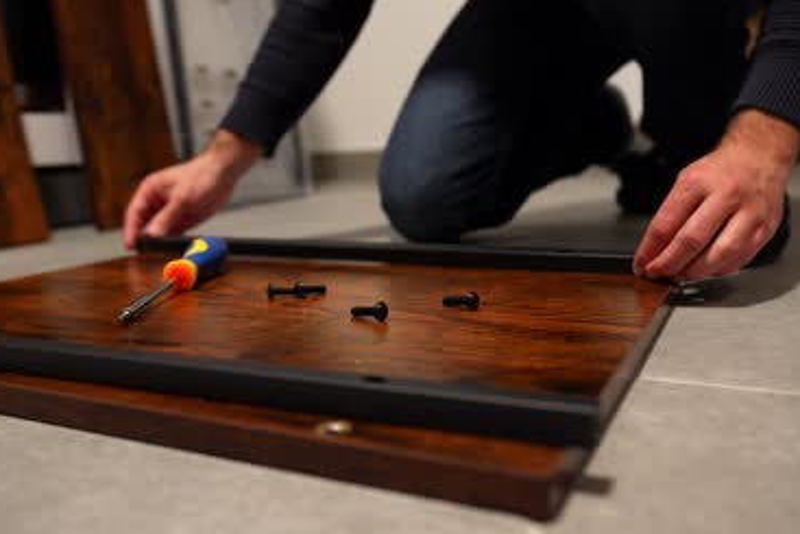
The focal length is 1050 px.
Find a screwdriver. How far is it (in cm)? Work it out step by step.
Position in the image: (182, 273)
Opposite edges: (118, 321), (223, 243)
Size in the image = sqrt((223 - 118)^2 + (321 - 243)^2) = 131 px
Physical size ≈ 11.1 cm
Depth = focal length * physical size / size in the image = 1050 * 11.1 / 131 = 89.0 cm
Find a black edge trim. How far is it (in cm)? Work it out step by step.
Position in the image: (413, 253)
Opposite edges: (138, 240), (631, 262)
Size in the image = sqrt((631 - 138)^2 + (262 - 240)^2) = 493 px
Physical size ≈ 42.6 cm
Depth = focal length * physical size / size in the image = 1050 * 42.6 / 493 = 90.7 cm
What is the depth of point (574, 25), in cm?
113.0
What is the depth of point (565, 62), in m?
1.14
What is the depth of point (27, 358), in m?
0.69
